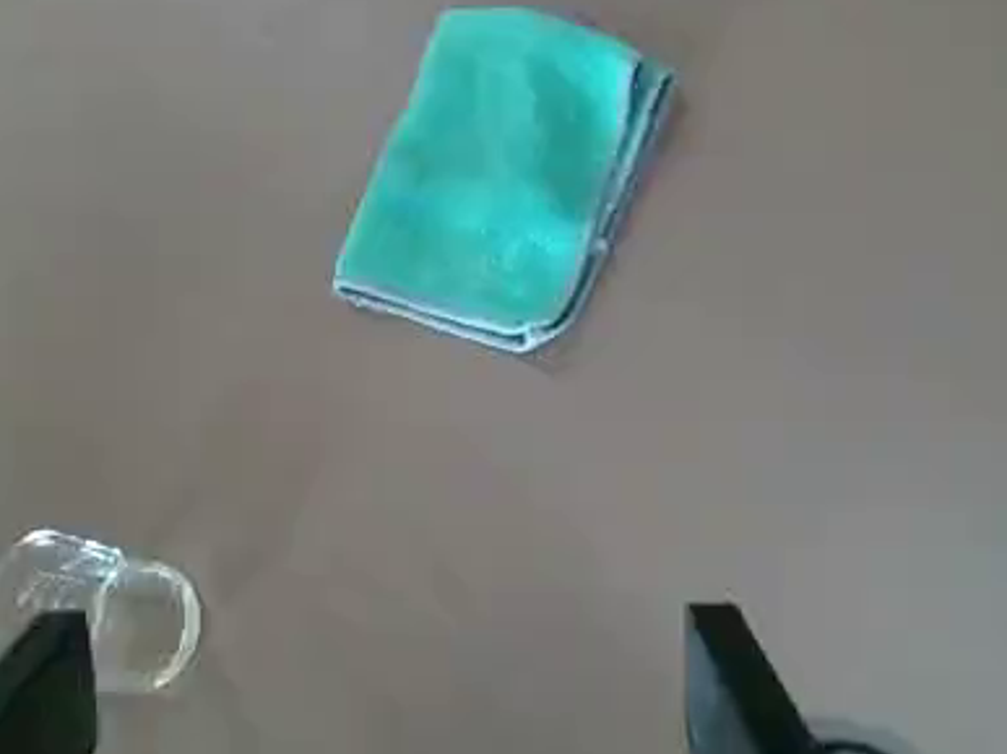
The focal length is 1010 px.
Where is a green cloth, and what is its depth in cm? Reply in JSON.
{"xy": [506, 175], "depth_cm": 44.1}
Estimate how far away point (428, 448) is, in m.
0.42
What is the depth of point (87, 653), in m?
0.14
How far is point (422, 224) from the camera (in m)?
0.45
